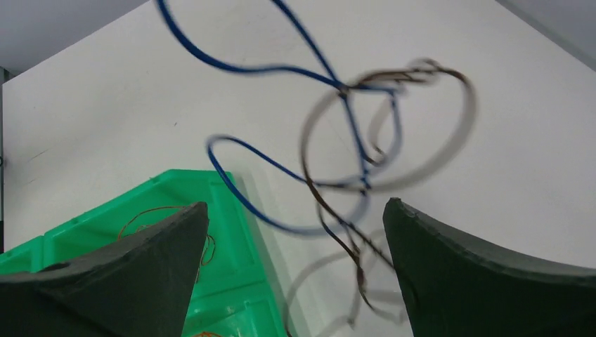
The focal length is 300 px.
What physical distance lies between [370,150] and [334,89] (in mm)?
96

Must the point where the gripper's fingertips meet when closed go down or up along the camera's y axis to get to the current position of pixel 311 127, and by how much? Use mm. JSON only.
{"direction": "up", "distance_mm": 70}

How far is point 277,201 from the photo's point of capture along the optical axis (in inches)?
13.15

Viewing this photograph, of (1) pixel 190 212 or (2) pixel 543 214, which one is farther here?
(2) pixel 543 214

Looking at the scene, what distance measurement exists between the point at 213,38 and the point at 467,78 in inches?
14.04

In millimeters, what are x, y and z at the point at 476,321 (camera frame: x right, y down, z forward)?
(45, 38, 76)

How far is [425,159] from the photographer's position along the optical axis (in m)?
0.315

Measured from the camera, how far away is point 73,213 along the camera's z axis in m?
0.393

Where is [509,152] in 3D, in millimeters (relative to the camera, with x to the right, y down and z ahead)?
(209, -18, 298)

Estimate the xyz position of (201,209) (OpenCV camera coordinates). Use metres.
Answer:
(-0.046, 0.018, 0.143)

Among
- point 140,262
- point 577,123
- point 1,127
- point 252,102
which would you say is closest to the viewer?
point 140,262

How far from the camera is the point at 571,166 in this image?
0.281 m

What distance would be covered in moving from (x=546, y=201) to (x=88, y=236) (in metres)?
0.444

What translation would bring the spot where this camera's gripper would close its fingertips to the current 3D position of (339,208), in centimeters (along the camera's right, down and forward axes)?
(4.3, 2.1, 16.6)

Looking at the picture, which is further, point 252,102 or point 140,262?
point 252,102

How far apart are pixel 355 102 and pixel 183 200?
8.83 inches

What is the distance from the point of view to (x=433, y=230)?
4.00 inches

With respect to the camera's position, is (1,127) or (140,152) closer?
(140,152)

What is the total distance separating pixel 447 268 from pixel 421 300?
0.086 feet

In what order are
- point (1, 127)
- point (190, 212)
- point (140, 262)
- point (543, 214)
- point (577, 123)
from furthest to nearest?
point (1, 127) → point (577, 123) → point (543, 214) → point (190, 212) → point (140, 262)

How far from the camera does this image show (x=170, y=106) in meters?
0.427

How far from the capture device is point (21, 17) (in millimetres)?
524

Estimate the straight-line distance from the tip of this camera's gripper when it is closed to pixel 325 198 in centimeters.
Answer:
17.6

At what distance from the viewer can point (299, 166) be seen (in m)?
0.345

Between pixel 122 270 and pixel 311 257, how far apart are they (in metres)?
0.239

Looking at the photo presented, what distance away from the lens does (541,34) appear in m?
0.342

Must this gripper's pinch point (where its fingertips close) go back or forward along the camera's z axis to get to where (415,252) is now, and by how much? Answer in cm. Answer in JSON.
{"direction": "back", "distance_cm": 3.5}
